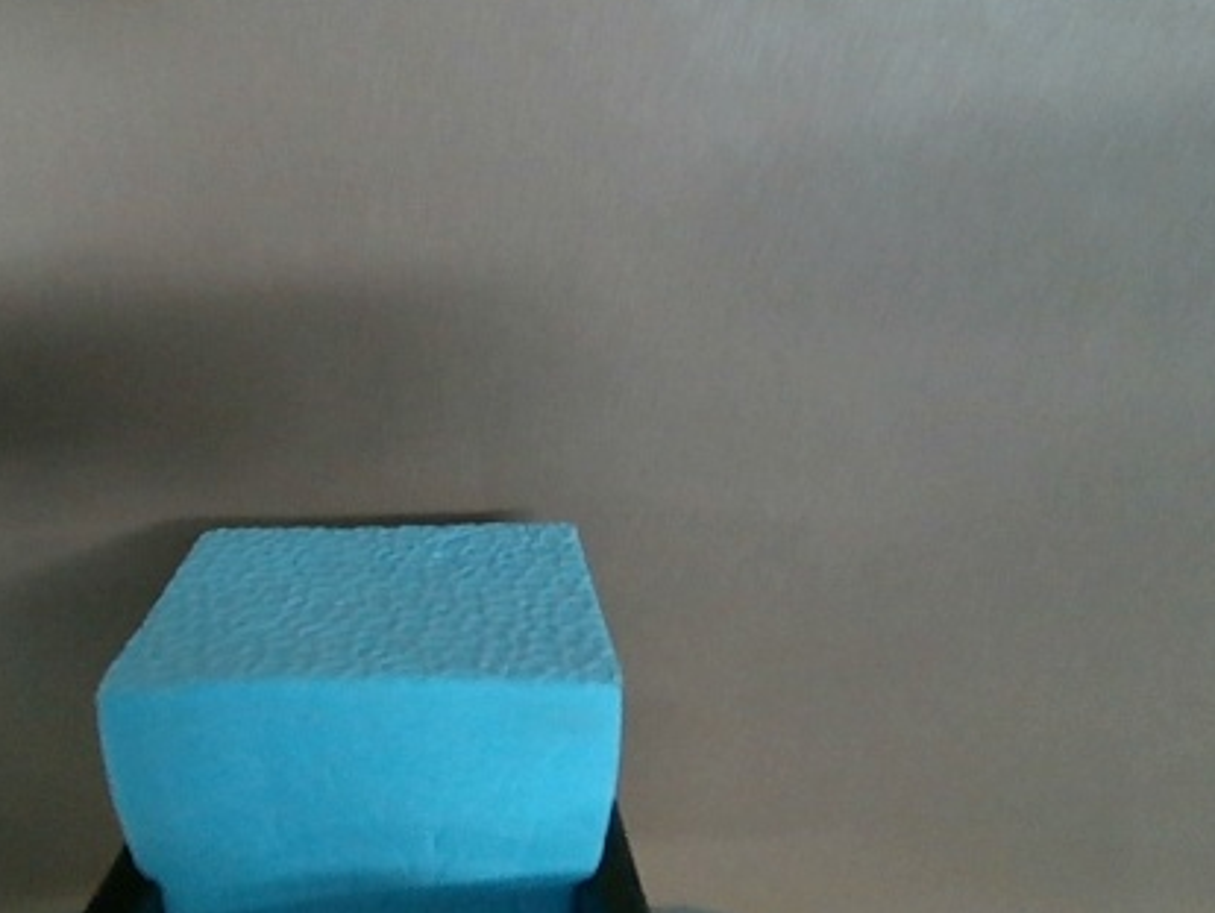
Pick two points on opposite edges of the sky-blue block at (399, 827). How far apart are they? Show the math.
Physical size ~ 5.3 cm
Opposite edges: (124, 827), (606, 827)
Size in the image = 606 - 124 = 482 px
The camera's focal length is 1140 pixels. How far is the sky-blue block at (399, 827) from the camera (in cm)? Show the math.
Distance from the camera = focal length * physical size / size in the image = 1140 * 5.3 / 482 = 12.5 cm
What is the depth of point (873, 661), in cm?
20.3
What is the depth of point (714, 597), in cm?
20.2
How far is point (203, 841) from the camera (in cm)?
12.5
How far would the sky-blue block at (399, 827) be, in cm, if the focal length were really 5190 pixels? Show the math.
Distance from the camera = focal length * physical size / size in the image = 5190 * 5.3 / 482 = 57.1 cm
